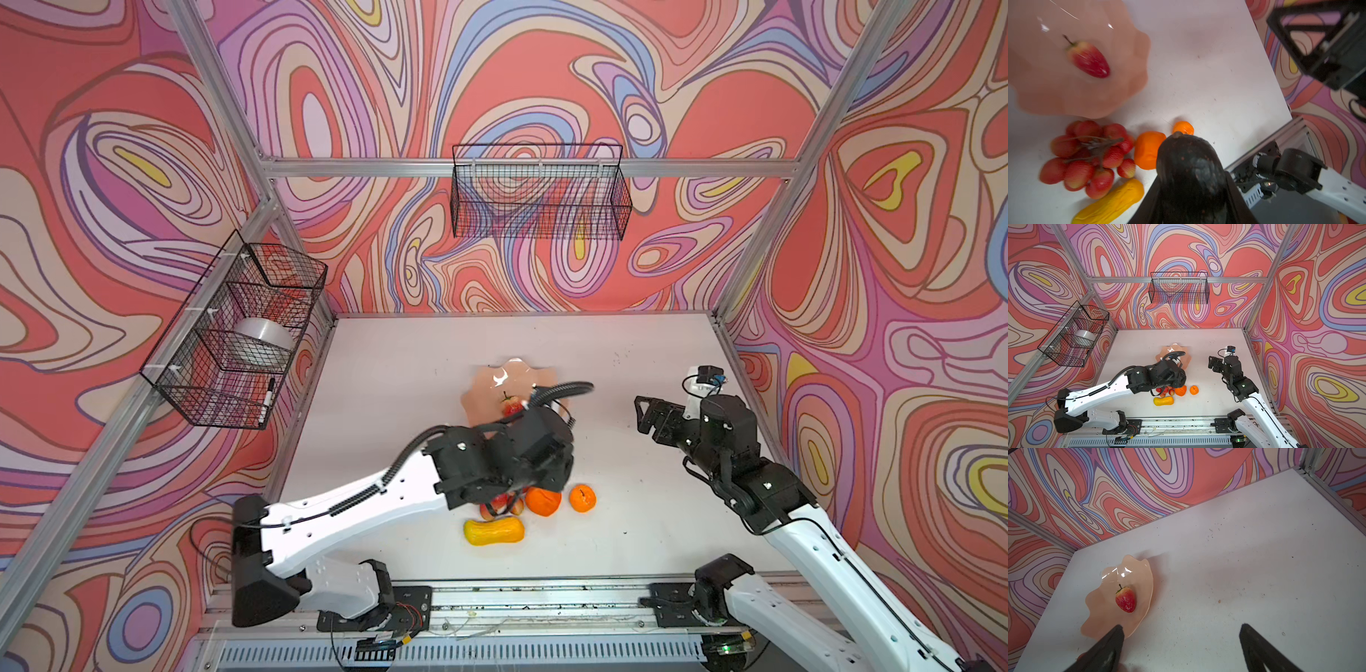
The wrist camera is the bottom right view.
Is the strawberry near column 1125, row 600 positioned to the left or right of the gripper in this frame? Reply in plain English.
To line up with the strawberry near column 1125, row 600, the gripper must shift left.

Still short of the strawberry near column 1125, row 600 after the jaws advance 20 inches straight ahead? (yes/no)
no

